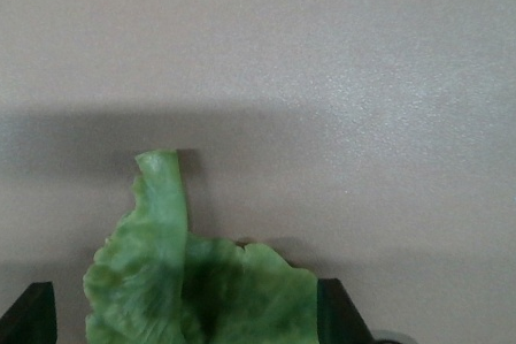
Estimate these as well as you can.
Query: Find the creased lettuce. Give the pixel, then the depth in inches. Write "absent" for anything that's not in the picture.
Result: column 214, row 319, 7.1 inches
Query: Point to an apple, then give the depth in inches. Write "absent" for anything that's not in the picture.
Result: absent
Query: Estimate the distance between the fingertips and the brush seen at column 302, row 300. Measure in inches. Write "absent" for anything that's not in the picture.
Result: absent
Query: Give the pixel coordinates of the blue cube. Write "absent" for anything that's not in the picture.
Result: absent
